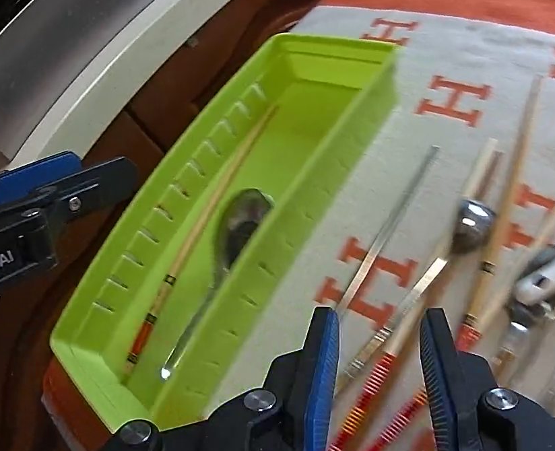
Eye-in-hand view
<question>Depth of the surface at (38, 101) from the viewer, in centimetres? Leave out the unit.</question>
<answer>32.3</answer>
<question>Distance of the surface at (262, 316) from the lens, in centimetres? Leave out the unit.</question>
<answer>24.8</answer>
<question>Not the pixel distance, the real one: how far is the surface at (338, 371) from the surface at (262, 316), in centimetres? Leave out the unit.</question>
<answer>6.0</answer>
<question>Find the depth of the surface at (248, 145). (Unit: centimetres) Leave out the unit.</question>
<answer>32.6</answer>
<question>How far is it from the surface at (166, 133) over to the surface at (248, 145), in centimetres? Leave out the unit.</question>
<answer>13.0</answer>
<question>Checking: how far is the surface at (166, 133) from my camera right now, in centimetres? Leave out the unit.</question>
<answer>41.1</answer>
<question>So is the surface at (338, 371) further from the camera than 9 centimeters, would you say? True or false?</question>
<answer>True.</answer>
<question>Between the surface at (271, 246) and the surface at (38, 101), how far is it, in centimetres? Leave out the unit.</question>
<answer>27.1</answer>
